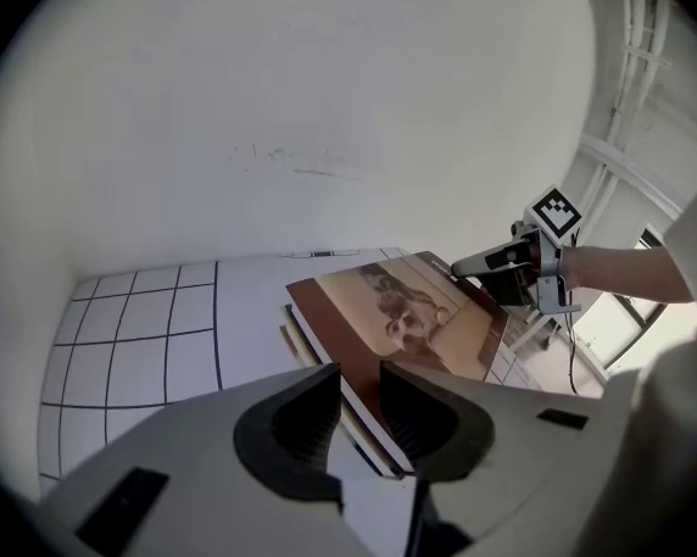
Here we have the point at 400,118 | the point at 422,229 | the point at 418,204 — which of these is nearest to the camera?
the point at 400,118

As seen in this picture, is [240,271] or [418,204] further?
[418,204]

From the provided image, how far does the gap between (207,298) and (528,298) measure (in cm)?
42.4

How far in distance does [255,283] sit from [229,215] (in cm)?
9.4

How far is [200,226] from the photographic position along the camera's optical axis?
0.641 ft

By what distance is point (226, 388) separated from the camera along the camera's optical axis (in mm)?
128

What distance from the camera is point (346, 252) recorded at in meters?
0.332

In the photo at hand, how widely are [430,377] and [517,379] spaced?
0.274 m

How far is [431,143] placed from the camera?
10.43 inches

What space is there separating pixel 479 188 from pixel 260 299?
23.04 inches

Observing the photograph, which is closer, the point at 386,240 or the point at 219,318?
the point at 219,318

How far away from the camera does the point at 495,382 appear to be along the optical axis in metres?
0.191

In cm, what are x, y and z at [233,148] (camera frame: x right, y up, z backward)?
(-12.9, 14.3, -16.1)

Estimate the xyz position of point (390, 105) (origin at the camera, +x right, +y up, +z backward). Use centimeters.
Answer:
(5.6, 24.3, -19.6)

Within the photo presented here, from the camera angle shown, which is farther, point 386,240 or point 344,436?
point 386,240

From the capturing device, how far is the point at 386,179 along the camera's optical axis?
0.282 m

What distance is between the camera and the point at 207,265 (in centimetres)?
21.8

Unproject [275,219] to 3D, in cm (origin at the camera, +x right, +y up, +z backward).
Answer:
(-10.2, 8.2, -24.4)

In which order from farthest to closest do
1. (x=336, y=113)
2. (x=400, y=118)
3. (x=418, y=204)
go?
(x=418, y=204)
(x=400, y=118)
(x=336, y=113)

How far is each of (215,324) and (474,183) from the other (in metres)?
0.600

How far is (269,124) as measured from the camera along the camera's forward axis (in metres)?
0.162

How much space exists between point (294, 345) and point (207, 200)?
0.197 meters

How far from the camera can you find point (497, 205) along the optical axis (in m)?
0.541
